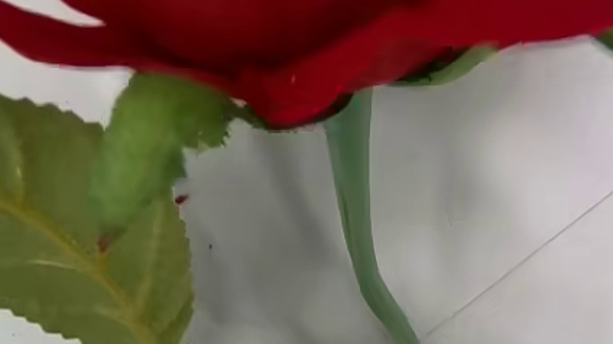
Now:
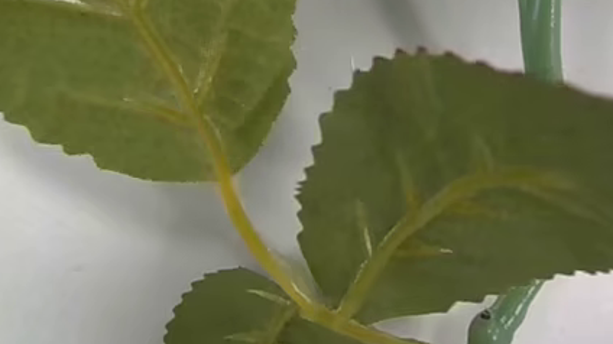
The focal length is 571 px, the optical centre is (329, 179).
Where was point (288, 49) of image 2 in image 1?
[189, 287]
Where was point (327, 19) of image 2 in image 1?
[253, 228]
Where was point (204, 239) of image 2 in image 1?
out of view
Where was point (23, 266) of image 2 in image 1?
out of view
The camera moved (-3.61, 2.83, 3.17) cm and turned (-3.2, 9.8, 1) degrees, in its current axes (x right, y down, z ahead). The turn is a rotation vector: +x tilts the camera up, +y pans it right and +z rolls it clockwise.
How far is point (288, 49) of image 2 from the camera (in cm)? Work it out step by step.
Match in image 1: (189, 287)
Lens distortion: small
Corrected for the turn = (189, 287) rotated by (3.2, -9.8, -1) degrees = (83, 263)
Shift in y = 263 - 49 = 214 px
Pixels from centre = 263 - 179 = 84 px
Depth = (focal length · move down - pixels from centre · move ahead) / shift = (571 · 2.83 - 84 · 3.17) / 214 = (1615.93 - 266.28) / 214 = 1349.65 / 214 = 6.3 cm
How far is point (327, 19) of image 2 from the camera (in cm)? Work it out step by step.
Match in image 1: (253, 228)
Lens distortion: small
Corrected for the turn = (253, 228) rotated by (3.2, -9.8, -1) degrees = (151, 199)
Shift in y = 199 - 19 = 180 px
Pixels from centre = 199 - 179 = 20 px
Depth = (focal length · move down - pixels from centre · move ahead) / shift = (571 · 2.83 - 20 · 3.17) / 180 = (1615.93 - 63.4) / 180 = 1552.53 / 180 = 8.6 cm
